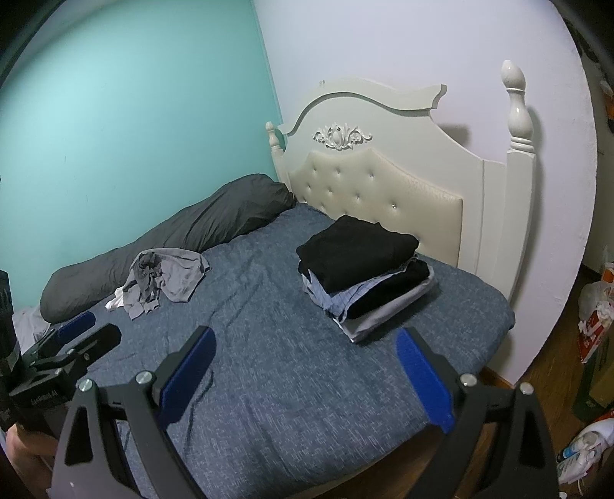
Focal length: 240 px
**Question:** Looking at this photo, is pixel x=448, y=415 or pixel x=160, y=298 farther from where the picture was taken?
**Answer:** Pixel x=160, y=298

**Question:** Looking at this photo, is pixel x=175, y=294 or pixel x=316, y=281 farther from where the picture was taken?
**Answer:** Pixel x=175, y=294

**Question:** Looking at this photo, is pixel x=383, y=237 or pixel x=336, y=98 farther from where the picture was taken?
**Answer:** Pixel x=336, y=98

